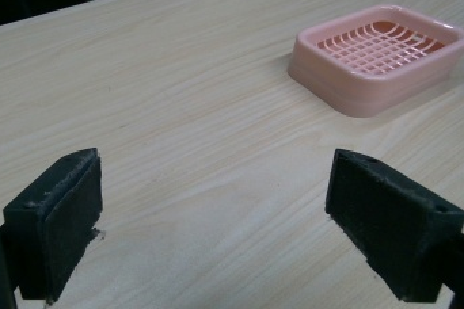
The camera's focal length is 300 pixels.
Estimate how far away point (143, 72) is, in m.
0.275
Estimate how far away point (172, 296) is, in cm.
14.7
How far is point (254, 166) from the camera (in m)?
0.198
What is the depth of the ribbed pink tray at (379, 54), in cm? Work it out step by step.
Actual size: about 13.0 cm
Edge pixels: (303, 86), (458, 28)
Size in pixels = sqrt((458 - 303)^2 + (86 - 28)^2) = 165 px
Depth = focal length * actual size / size in pixels = 300 * 13.0 / 165 = 23.6 cm
